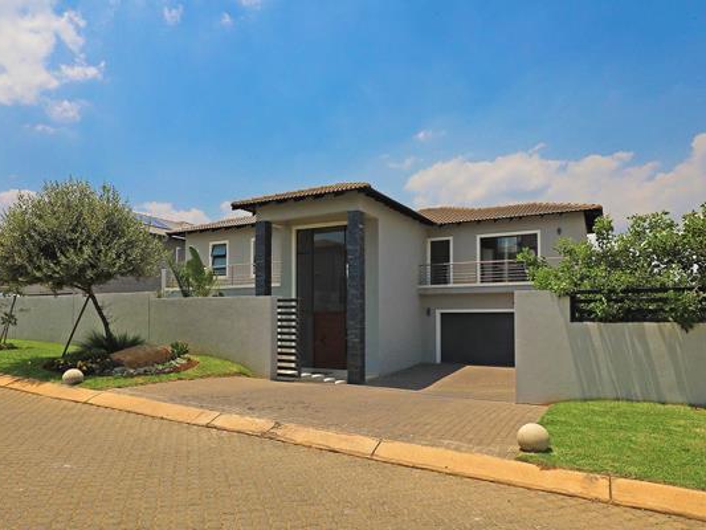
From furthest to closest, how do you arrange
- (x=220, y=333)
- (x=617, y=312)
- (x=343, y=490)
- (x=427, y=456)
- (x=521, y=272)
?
(x=521, y=272) > (x=220, y=333) > (x=617, y=312) > (x=427, y=456) > (x=343, y=490)

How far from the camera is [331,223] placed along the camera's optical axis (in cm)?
1779

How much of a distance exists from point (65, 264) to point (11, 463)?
6.94 meters

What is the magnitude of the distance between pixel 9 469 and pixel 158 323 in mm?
10835

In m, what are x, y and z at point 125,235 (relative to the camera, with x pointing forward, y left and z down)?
(13.20, 5.76, -0.75)

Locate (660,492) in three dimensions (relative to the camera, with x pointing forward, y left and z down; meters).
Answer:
(5.31, -3.05, 2.26)

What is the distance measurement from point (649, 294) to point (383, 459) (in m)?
6.28

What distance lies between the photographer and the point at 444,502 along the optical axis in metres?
5.16

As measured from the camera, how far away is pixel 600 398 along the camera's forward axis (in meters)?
9.81

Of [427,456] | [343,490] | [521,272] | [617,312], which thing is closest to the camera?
[343,490]

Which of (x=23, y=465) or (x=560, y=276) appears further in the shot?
(x=560, y=276)

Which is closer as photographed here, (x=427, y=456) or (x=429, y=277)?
(x=427, y=456)

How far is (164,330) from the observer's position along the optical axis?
16.1 metres

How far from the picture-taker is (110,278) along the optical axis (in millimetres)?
12967

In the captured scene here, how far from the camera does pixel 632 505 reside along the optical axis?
5177 mm

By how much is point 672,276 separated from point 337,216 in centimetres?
997

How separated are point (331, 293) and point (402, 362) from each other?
12.4ft

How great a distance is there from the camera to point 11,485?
520 centimetres

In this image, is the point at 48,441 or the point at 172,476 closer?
the point at 172,476

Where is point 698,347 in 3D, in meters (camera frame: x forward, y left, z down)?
(9.20, -5.94, 1.42)

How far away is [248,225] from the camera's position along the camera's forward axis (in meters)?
22.7

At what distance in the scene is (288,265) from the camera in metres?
18.3

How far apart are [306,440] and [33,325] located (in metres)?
17.2
